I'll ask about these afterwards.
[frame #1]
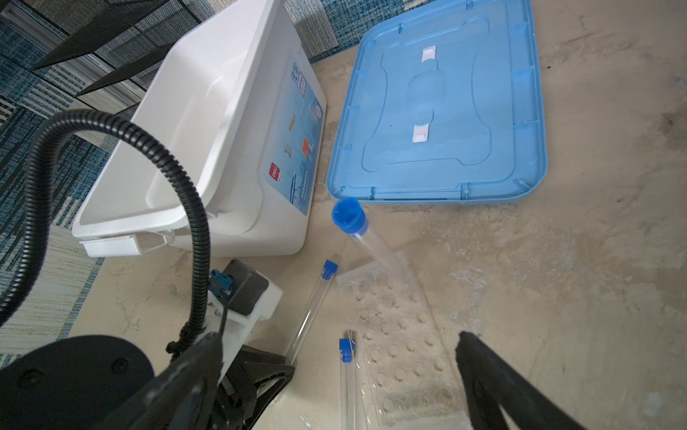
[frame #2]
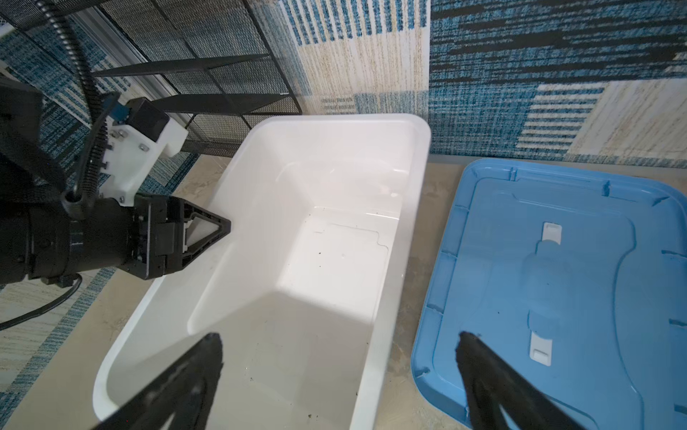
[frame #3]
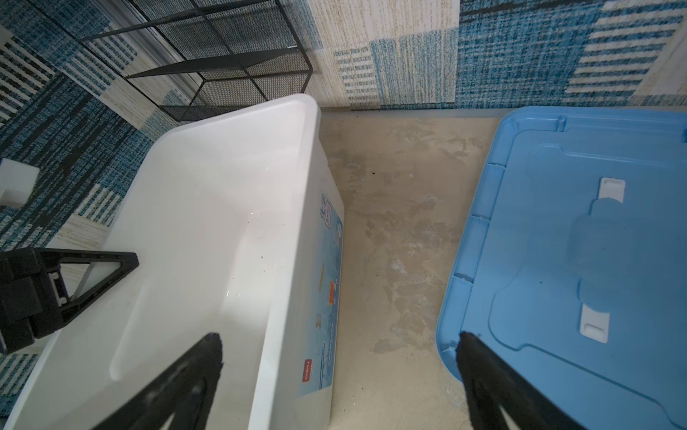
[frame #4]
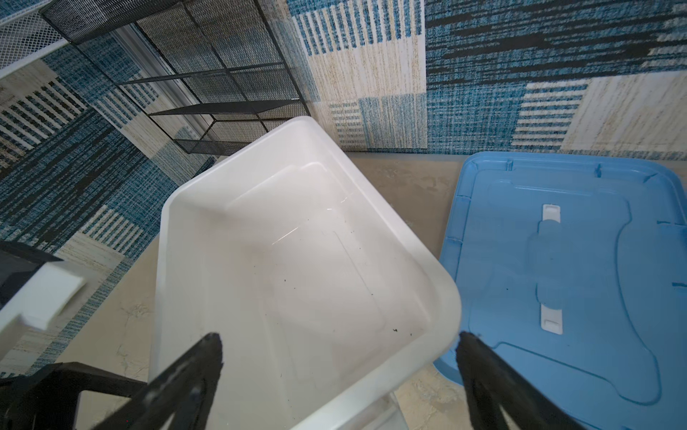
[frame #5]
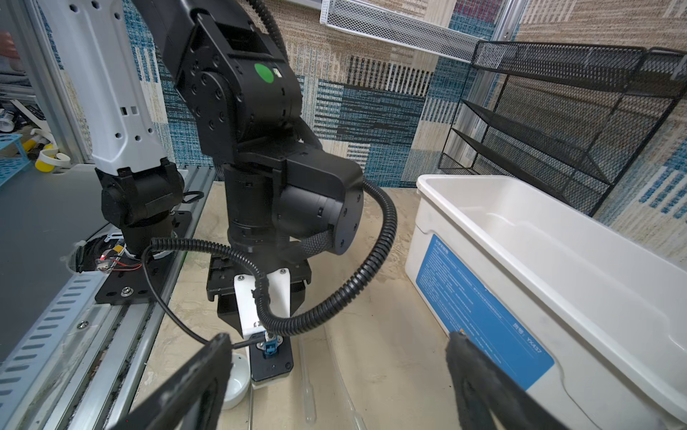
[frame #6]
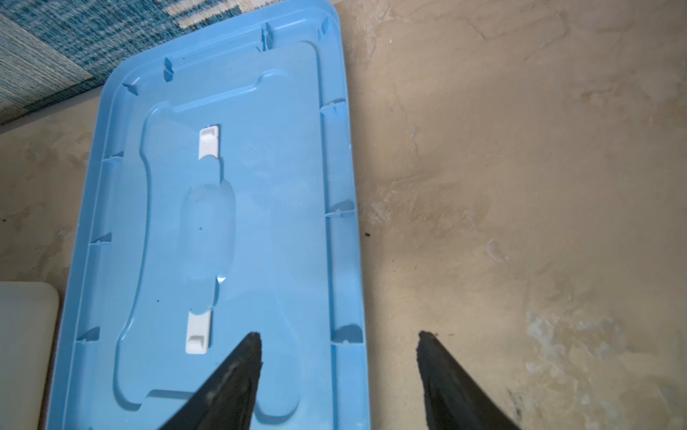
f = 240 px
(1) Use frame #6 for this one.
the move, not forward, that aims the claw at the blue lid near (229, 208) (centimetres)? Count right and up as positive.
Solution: [-8.3, +0.5]
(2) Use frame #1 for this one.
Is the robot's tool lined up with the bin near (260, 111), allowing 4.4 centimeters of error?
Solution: Nope
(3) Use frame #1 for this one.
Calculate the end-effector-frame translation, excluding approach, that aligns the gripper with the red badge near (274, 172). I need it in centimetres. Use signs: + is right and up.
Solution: [-7.1, +0.1]
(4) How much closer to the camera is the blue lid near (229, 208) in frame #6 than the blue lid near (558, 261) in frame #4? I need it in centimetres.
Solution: 11.0
